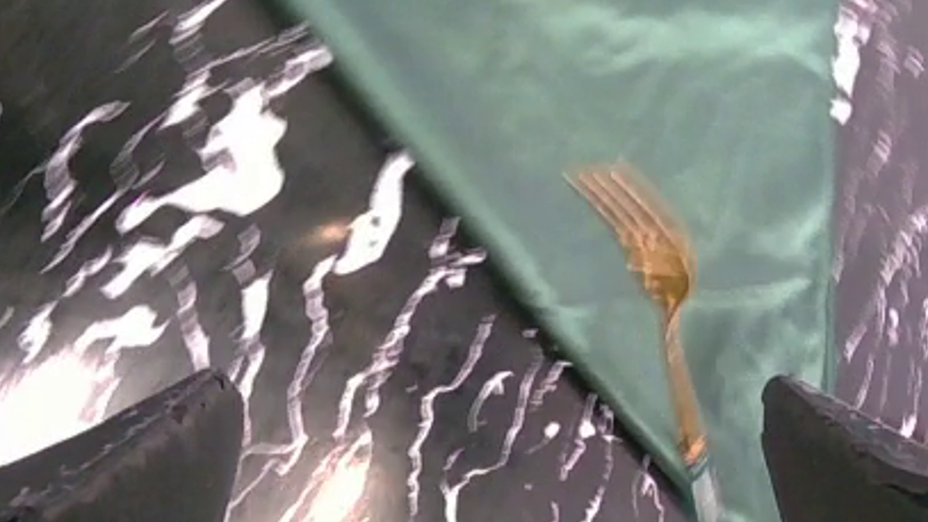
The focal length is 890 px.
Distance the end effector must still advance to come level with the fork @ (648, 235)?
7.8 inches.
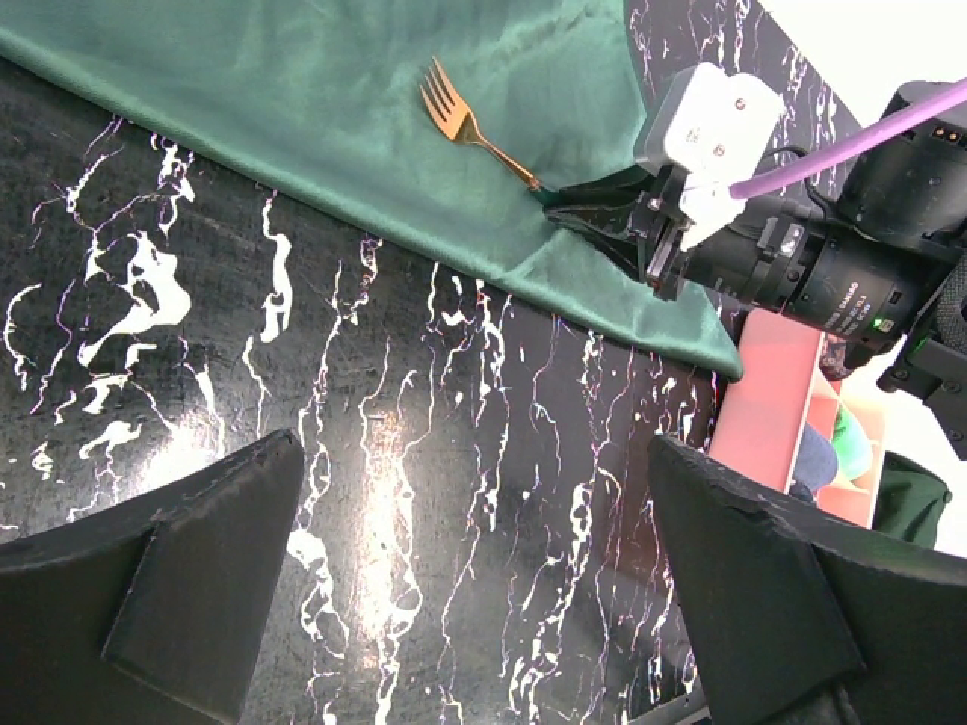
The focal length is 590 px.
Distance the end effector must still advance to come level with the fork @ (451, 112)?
10.0 inches.
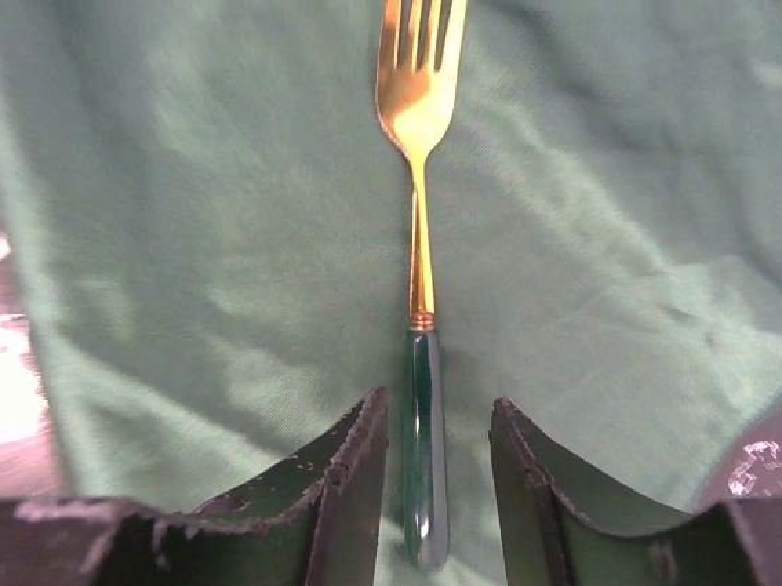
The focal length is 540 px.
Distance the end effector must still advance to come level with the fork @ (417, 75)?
3.0 inches.
